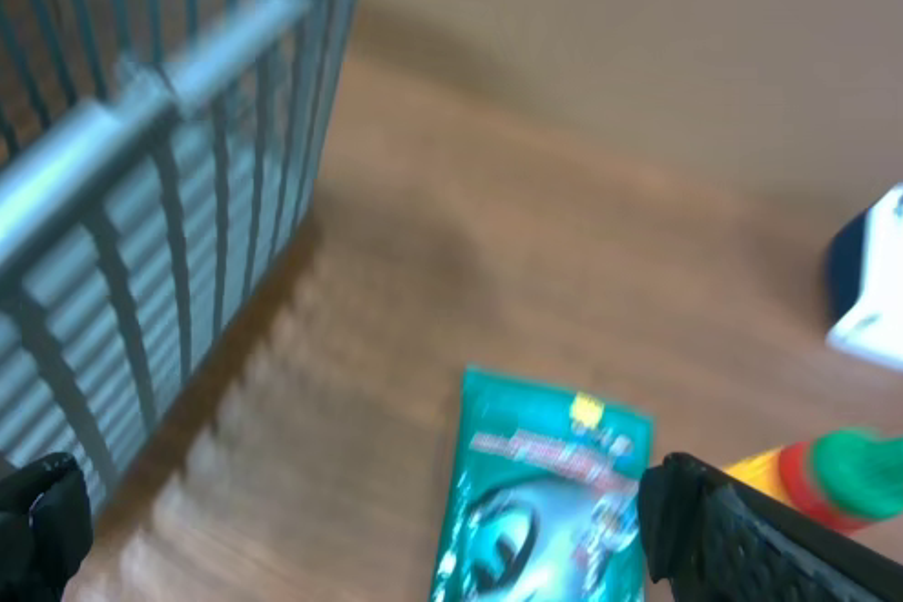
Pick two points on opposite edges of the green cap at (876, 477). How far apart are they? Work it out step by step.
Real size ≈ 3.6 cm
Opposite edges: (873, 518), (879, 438)
Size in the image = √((879 - 873)² + (518 - 438)²) = 80 px
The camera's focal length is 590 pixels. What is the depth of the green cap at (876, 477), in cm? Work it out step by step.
Distance from the camera = focal length · real size / size in the image = 590 · 3.6 / 80 = 26.6 cm
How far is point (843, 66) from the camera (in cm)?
50.1
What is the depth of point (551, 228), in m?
0.556
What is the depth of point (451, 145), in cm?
60.9
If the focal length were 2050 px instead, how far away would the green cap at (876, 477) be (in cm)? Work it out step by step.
Distance from the camera = focal length · real size / size in the image = 2050 · 3.6 / 80 = 92.2 cm
